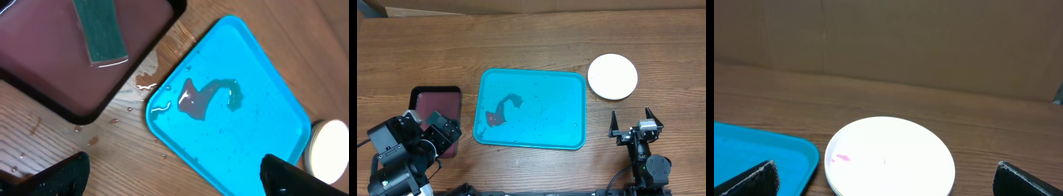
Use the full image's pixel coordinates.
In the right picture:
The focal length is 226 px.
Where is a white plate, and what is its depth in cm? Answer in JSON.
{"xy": [886, 188], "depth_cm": 29.3}
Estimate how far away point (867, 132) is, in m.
0.379
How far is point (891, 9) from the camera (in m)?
0.540
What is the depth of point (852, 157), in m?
0.331
